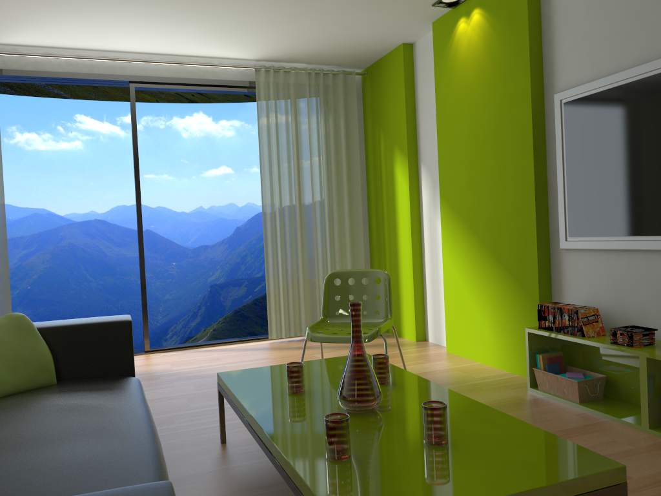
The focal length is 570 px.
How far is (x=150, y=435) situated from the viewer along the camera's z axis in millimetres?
1965

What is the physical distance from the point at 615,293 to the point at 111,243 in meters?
9.53

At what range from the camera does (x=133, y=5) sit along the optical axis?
3944 mm

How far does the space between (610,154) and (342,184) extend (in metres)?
2.94

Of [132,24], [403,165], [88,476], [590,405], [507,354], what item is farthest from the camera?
[403,165]

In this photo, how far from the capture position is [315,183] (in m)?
5.57

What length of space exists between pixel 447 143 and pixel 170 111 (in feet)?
26.4

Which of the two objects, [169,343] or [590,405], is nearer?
[590,405]

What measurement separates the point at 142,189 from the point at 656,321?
32.1ft

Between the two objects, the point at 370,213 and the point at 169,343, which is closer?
the point at 370,213

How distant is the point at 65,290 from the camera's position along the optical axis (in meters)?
10.4

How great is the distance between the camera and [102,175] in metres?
10.7

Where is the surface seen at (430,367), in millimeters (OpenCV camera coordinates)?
(718, 862, 4123)

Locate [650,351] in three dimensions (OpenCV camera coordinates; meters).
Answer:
(1.51, 0.48, 2.69)

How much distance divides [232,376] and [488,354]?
2.11 m

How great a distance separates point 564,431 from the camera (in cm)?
274

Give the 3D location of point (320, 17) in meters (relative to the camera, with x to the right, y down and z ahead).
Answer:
(-0.08, -1.74, 4.34)

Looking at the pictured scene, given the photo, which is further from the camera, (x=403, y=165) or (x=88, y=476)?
(x=403, y=165)

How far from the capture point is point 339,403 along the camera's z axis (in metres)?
2.09

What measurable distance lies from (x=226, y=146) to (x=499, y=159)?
327 inches

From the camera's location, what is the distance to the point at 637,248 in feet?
9.74

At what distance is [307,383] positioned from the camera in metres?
2.52

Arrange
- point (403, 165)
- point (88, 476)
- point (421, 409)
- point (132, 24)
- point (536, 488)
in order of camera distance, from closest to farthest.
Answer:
point (536, 488) → point (88, 476) → point (421, 409) → point (132, 24) → point (403, 165)
